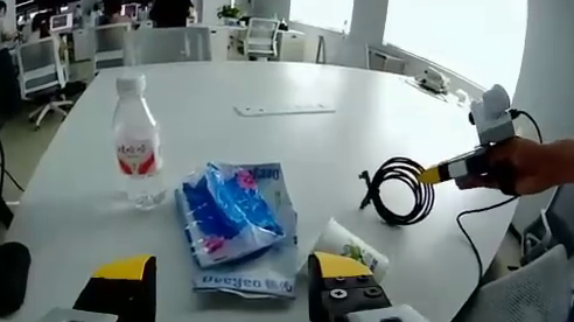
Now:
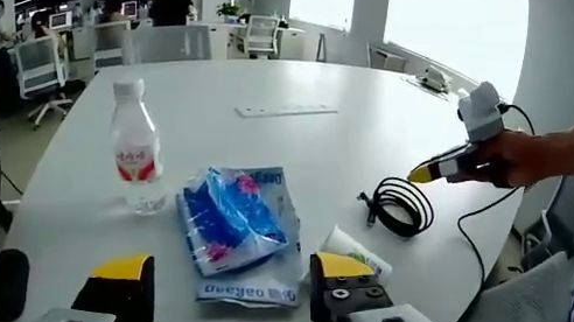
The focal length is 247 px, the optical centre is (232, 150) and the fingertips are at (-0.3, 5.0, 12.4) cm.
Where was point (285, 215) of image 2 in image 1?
[282, 209]
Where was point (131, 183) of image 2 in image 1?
[131, 177]
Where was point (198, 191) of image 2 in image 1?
[197, 186]
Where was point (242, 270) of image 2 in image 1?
[239, 261]
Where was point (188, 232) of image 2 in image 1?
[187, 225]
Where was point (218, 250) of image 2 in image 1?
[216, 242]
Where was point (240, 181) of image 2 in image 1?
[239, 176]
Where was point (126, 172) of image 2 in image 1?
[127, 165]
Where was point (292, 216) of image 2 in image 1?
[289, 210]
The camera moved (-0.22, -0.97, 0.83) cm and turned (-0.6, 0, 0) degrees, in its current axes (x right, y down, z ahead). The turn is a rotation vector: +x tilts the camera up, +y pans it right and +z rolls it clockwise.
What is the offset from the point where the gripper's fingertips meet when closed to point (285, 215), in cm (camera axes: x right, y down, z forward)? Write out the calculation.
Match in image 1: (282, 209)
Lens distortion: small
Corrected for the turn = (282, 209) rotated by (0.6, 0, 0) degrees = (282, 206)
Disparity in y = 206 - 215 = -9 px, too small to triangulate
Depth: about 31.0 cm
Right of the camera: about 6.8 cm
Down from the camera: about 8.5 cm
Offset = (right, down, depth) - fingertips = (6.8, 8.5, 31.0) - (-0.3, 5.0, 12.4) = (7.1, 3.5, 18.6) cm
Between the fingers? no
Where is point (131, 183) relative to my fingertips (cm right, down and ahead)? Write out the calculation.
Match in image 1: (131, 177)
Lens distortion: small
Corrected for the turn = (131, 177) rotated by (0.6, 0, 0) degrees = (131, 174)
Disparity in y = 174 - 183 = -9 px, too small to triangulate
Depth: about 27.1 cm
Right of the camera: about -11.9 cm
Down from the camera: about 3.9 cm
Offset = (right, down, depth) - fingertips = (-11.9, 3.9, 27.1) - (-0.3, 5.0, 12.4) = (-11.6, -1.1, 14.7) cm
Between the fingers? no
